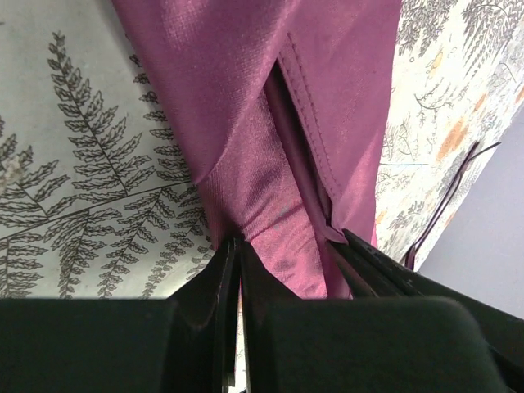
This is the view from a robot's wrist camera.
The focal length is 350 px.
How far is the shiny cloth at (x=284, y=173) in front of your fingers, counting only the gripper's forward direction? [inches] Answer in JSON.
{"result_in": 0.9}
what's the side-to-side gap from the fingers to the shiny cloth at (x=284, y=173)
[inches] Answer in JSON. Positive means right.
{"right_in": 0.8}
